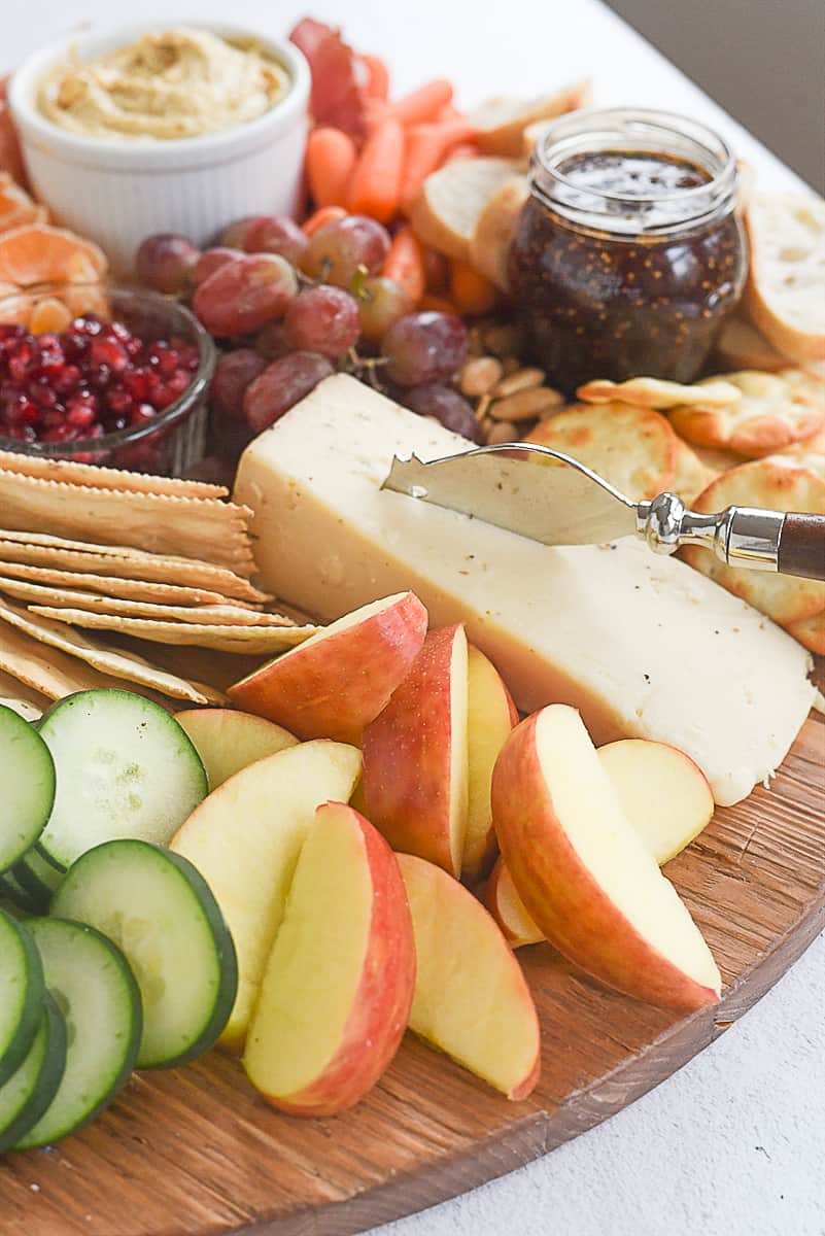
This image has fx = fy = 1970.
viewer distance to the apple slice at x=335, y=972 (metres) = 0.407
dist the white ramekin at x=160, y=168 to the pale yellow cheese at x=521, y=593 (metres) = 0.200
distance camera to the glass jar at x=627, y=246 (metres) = 0.547
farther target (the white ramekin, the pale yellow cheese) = white ramekin
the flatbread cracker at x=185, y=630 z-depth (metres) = 0.487
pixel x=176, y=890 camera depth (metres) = 0.408
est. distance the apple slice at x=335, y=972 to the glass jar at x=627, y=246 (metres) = 0.237
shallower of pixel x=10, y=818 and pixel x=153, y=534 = pixel x=10, y=818
